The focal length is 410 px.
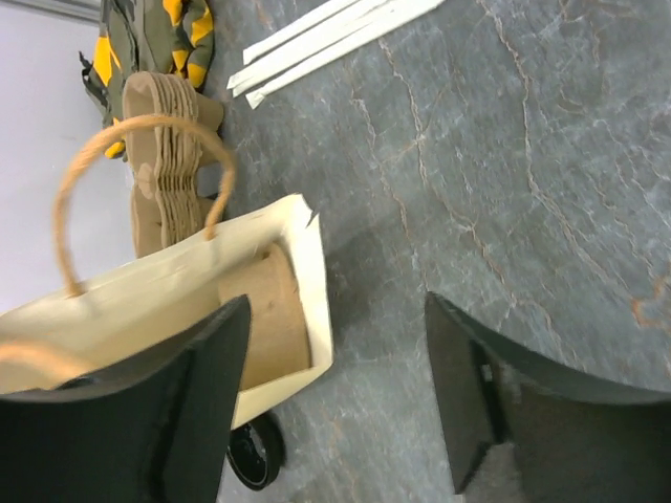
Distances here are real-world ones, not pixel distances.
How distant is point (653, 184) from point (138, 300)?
0.273 m

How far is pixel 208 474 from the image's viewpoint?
0.101 metres

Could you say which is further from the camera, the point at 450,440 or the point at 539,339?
the point at 539,339

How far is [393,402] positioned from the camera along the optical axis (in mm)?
325

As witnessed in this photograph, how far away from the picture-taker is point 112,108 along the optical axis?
23.08 inches

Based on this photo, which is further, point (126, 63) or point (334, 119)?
point (126, 63)

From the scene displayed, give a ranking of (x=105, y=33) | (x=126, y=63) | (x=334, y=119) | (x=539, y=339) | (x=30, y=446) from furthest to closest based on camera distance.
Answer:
(x=105, y=33), (x=126, y=63), (x=334, y=119), (x=539, y=339), (x=30, y=446)

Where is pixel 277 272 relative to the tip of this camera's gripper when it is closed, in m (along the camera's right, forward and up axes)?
(-0.042, 0.129, 0.005)

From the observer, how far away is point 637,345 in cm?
20.1

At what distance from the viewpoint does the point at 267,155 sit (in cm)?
40.3

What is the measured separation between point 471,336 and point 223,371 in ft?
0.220

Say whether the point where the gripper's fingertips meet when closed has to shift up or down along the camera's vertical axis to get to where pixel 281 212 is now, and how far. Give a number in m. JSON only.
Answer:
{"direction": "up", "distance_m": 0.045}

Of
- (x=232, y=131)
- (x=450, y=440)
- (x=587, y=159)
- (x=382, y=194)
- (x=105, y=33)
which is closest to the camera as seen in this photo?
(x=450, y=440)

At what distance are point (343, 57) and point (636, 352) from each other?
0.273m

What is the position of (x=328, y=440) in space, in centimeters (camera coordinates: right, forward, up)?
(-1.2, 39.3, -18.1)

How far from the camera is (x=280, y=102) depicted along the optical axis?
14.90 inches

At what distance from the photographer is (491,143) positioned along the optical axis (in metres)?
0.241

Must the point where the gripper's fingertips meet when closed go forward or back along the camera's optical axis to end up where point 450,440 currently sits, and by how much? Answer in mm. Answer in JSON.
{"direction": "back", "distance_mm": 34}

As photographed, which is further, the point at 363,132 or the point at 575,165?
the point at 363,132

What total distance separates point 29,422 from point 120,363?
4.5 cm

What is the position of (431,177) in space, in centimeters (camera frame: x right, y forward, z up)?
(6.0, 27.4, 5.0)

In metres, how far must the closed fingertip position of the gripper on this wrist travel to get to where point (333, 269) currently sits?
0.207

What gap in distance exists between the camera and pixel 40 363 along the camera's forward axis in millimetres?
196

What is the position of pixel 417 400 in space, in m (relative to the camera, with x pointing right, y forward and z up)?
(0.057, 0.307, -0.111)

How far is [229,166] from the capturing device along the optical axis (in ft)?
1.436

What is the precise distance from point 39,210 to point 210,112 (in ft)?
1.213

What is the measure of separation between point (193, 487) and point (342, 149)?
0.906 ft
